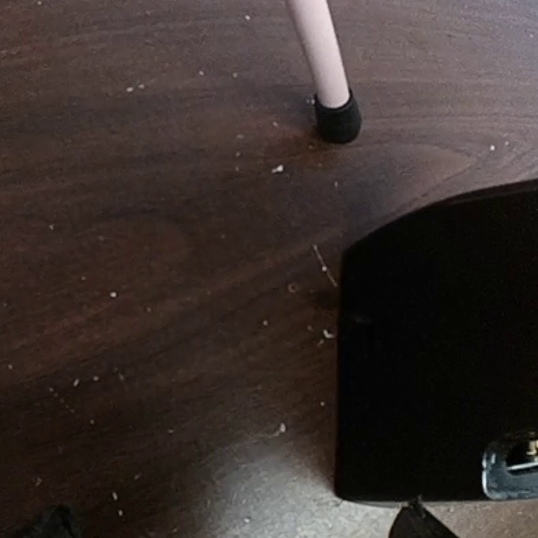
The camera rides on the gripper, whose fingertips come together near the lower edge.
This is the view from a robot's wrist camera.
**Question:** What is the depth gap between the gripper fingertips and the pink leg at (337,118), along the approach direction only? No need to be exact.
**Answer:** 5 inches

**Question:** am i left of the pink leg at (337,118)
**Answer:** yep

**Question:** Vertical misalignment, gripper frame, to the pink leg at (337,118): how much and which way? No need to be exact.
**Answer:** up 3 inches

